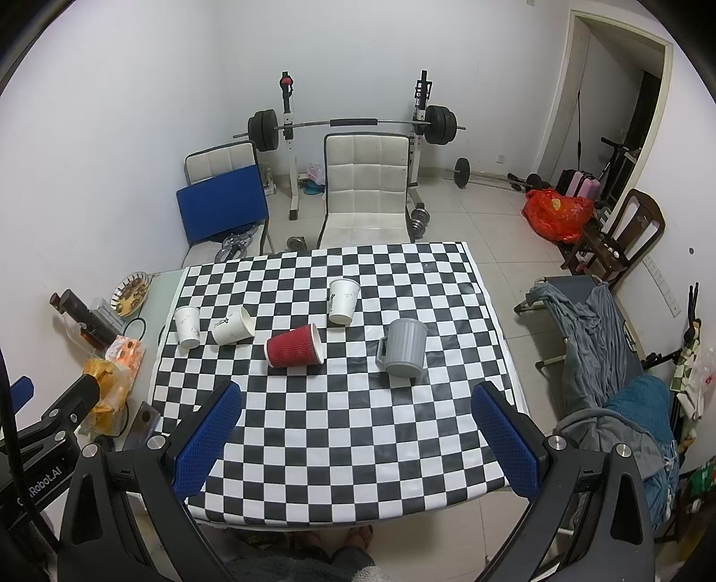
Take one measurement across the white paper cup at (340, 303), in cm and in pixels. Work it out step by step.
Physical size: about 10.5 cm
Opposite edges: (335, 323), (347, 278)
Apparent size = sqrt((347 - 335)^2 + (323 - 278)^2) = 47 px
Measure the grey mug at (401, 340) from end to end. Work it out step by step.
Physical size: about 11.9 cm
Opposite edges: (397, 376), (405, 317)
Apparent size = sqrt((405 - 397)^2 + (376 - 317)^2) = 60 px
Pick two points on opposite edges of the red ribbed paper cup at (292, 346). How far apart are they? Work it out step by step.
Physical size: about 7.3 cm
Opposite edges: (287, 331), (299, 366)
Apparent size = sqrt((299 - 287)^2 + (366 - 331)^2) = 37 px
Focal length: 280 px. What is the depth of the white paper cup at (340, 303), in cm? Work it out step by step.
Depth = focal length * physical size / apparent size = 280 * 10.5 / 47 = 62.6 cm
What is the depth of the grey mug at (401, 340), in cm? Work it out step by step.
Depth = focal length * physical size / apparent size = 280 * 11.9 / 60 = 55.5 cm
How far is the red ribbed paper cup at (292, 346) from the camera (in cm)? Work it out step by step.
Depth = focal length * physical size / apparent size = 280 * 7.3 / 37 = 55.2 cm
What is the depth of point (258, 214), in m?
1.300
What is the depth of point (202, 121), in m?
1.220
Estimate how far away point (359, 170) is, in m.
1.202
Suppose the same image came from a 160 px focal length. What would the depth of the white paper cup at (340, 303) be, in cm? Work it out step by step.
Depth = focal length * physical size / apparent size = 160 * 10.5 / 47 = 35.7 cm
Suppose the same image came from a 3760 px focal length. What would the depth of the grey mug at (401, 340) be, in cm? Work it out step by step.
Depth = focal length * physical size / apparent size = 3760 * 11.9 / 60 = 745.7 cm
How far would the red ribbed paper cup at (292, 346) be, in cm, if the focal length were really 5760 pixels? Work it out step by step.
Depth = focal length * physical size / apparent size = 5760 * 7.3 / 37 = 1136.4 cm
